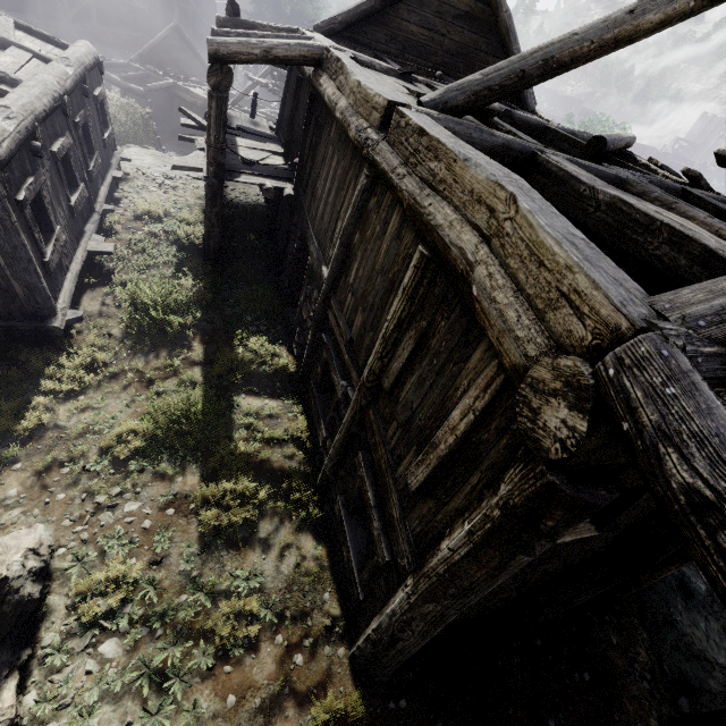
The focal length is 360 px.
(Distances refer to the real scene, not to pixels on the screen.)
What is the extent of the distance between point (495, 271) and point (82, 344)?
7.99 meters

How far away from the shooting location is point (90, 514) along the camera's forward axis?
17.7 feet

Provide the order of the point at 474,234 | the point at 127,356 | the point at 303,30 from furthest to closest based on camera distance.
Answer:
the point at 303,30 > the point at 127,356 > the point at 474,234

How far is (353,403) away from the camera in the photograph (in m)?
5.19

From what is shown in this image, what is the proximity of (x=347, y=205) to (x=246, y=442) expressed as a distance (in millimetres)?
4678

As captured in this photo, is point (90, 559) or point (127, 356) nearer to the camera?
point (90, 559)

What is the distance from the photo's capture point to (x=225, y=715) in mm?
4332

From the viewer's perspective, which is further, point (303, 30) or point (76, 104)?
point (303, 30)

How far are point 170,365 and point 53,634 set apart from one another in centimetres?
463

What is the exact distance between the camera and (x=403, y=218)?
169 inches

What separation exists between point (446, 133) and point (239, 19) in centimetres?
1051

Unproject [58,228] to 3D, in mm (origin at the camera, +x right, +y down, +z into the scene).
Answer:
(-6270, -2767, 7473)

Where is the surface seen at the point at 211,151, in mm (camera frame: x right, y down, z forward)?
(-3611, -5045, 8656)

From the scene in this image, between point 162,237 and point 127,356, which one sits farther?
point 162,237

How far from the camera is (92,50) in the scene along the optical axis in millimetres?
10461

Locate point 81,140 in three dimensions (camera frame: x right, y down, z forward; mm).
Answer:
(-7116, -5627, 9164)

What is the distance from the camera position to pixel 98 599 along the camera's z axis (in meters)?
4.71

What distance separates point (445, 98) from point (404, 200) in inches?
76.8

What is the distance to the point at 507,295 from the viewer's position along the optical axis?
266cm

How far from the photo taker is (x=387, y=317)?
181 inches

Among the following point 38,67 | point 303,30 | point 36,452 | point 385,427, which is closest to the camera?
point 385,427

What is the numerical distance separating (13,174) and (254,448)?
6.07 meters

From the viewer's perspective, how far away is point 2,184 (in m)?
5.57
